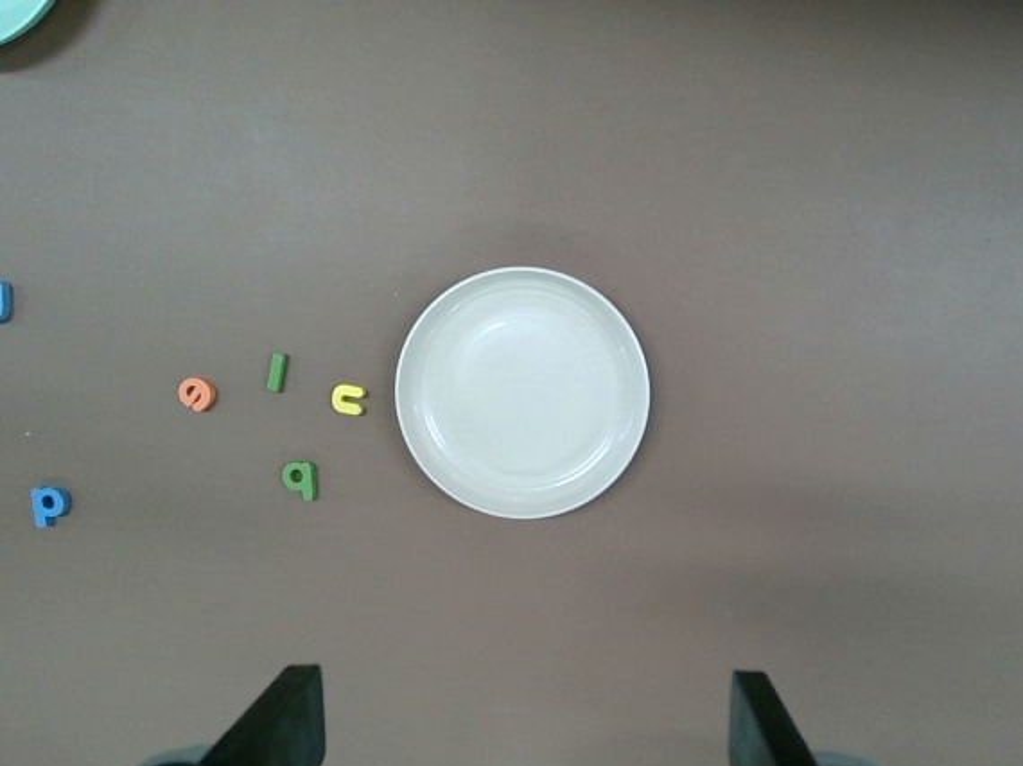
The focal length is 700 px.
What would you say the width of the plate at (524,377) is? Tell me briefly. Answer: Around 8 inches across.
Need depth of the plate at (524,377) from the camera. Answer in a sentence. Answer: I'd say 22 inches.
